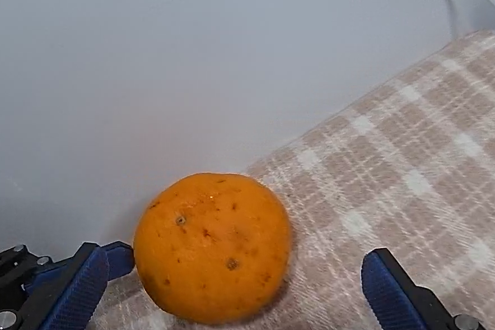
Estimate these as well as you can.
Q1. Depth reading at the orange seen at (211, 245)? Roughly is fine. Reply in plain English.
A1. Its depth is about 5 in.

Q2. How wide is the orange seen at (211, 245), so I know how far to open the claw? Roughly is fine. Reply in plain English.
A2. It measures about 3 in.

